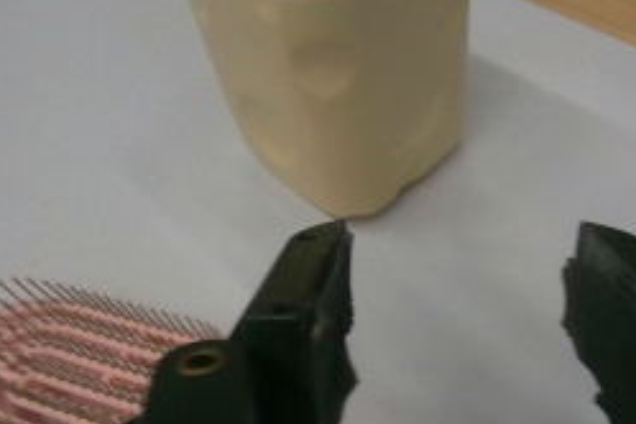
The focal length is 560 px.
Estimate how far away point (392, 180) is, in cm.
22.4
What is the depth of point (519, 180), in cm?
24.8
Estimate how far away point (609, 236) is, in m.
0.09
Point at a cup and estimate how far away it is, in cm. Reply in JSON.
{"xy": [328, 8], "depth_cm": 15.4}
